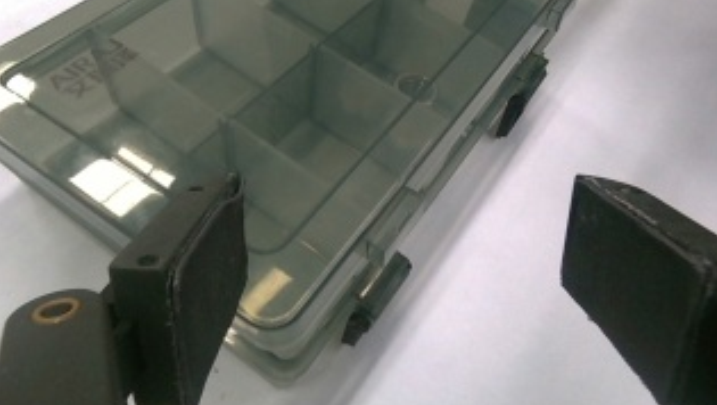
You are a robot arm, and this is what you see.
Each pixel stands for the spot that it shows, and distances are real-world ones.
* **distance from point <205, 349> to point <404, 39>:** 17.5 centimetres
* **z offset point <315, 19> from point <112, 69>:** 7.3 centimetres
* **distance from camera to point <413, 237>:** 19.5 centimetres
